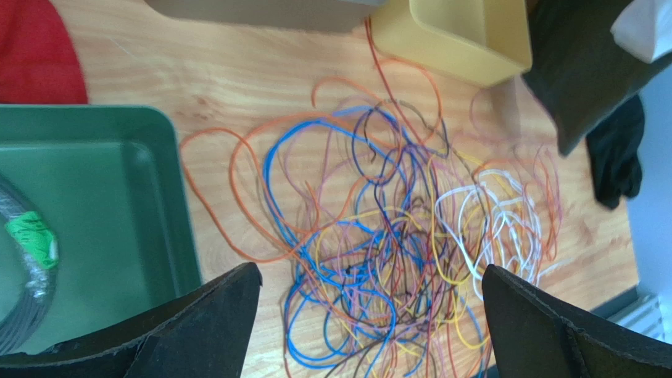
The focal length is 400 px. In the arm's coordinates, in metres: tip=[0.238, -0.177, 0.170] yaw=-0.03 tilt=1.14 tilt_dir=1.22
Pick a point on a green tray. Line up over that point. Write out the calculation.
Green tray: pixel (85, 158)
Spot straight below the gripper: (236, 281)
Gap right in the picture ≈ -0.097 m
Gap up in the picture ≈ 0.071 m
Picture right, in the arm's axes = (cos(yaw), sin(yaw)) = (cos(-0.03), sin(-0.03)) = (1.000, -0.030)
Picture up, in the arm's axes = (-sin(yaw), cos(yaw)) = (0.030, 1.000)
Move = gap right * picture right + gap up * picture up = -0.097 * (1.000, -0.030) + 0.071 * (0.030, 1.000) = (-0.095, 0.074) m
Target = tip + move = (0.238, -0.177) + (-0.095, 0.074) = (0.143, -0.103) m
Distance to move = sqrt((-0.095)^2 + 0.074^2) = 0.120 m
Lined up already (within 0.02 m)? 0.120 >= 0.02, so no
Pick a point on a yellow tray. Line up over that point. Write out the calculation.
Yellow tray: pixel (485, 32)
Spot straight below the gripper: (236, 281)
Gap right in the picture ≈ 0.280 m
Gap up in the picture ≈ 0.309 m
Picture right, in the arm's axes = (cos(yaw), sin(yaw)) = (cos(-0.03), sin(-0.03)) = (1.000, -0.030)
Picture up, in the arm's axes = (-sin(yaw), cos(yaw)) = (0.030, 1.000)
Move = gap right * picture right + gap up * picture up = 0.280 * (1.000, -0.030) + 0.309 * (0.030, 1.000) = (0.289, 0.301) m
Target = tip + move = (0.238, -0.177) + (0.289, 0.301) = (0.527, 0.124) m
Distance to move = sqrt(0.289^2 + 0.301^2) = 0.417 m
Lined up already (within 0.02 m)? 0.417 >= 0.02, so no
